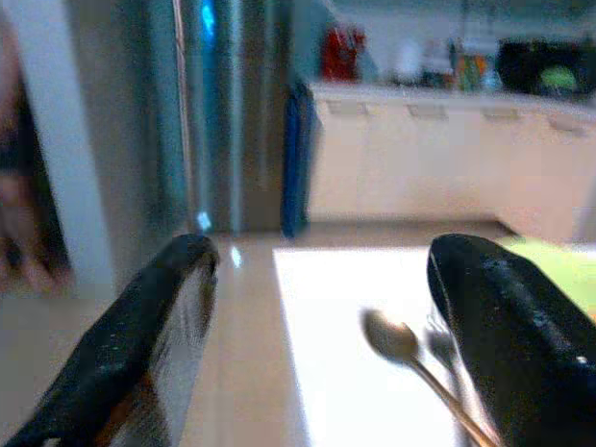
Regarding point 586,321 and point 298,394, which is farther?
point 298,394

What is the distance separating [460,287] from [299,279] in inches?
12.01

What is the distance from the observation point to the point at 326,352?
302 mm

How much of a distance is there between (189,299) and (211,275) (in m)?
0.019

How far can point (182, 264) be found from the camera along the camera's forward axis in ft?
0.271

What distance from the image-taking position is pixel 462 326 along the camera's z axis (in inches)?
3.33

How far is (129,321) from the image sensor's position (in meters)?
0.065

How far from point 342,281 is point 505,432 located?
31.6 centimetres

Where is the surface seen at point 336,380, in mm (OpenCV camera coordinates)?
(27, 111, 278)

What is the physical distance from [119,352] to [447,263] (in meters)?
0.071

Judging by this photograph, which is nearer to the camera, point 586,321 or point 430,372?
point 586,321

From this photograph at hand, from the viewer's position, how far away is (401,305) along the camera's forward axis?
35.7 centimetres

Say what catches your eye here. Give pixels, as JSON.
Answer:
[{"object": "fork", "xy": [440, 333]}]

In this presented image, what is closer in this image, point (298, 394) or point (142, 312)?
point (142, 312)

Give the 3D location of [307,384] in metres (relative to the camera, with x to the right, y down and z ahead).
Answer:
(0.006, 0.112, 0.274)

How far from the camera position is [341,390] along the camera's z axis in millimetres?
270

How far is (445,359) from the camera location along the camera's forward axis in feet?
0.983

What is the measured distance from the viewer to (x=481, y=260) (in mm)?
81
